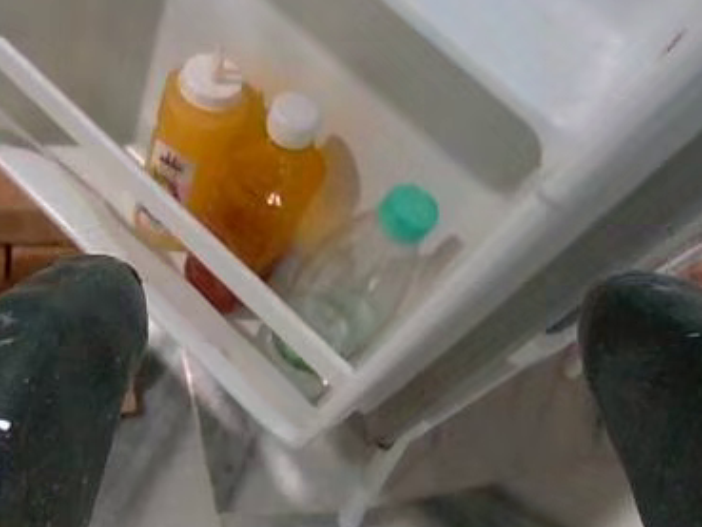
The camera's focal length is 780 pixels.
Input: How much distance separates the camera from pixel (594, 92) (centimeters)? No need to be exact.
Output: I'd say 30 cm.
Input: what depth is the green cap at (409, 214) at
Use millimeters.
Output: I'd estimate 386 mm.
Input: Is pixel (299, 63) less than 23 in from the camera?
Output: yes
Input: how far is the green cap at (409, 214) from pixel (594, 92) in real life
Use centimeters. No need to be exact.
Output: About 12 cm apart.
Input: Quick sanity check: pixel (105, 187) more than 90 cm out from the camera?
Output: no
